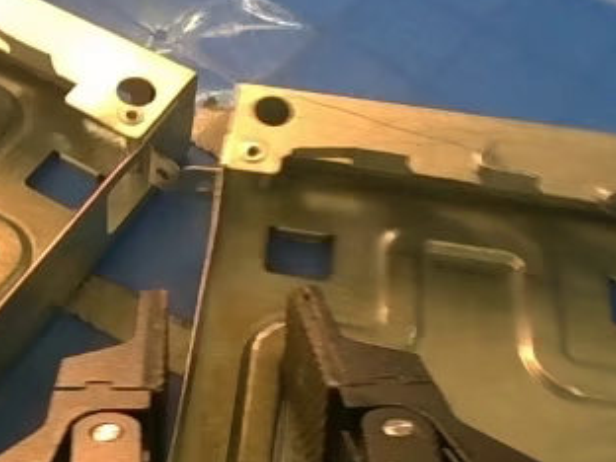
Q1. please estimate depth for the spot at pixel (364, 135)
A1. roughly 24.8 centimeters

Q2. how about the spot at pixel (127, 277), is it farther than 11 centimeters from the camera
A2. yes

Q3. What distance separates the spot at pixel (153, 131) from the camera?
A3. roughly 23.7 centimeters

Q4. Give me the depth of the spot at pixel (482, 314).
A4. roughly 21.4 centimeters

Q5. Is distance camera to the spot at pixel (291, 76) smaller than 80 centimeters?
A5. yes

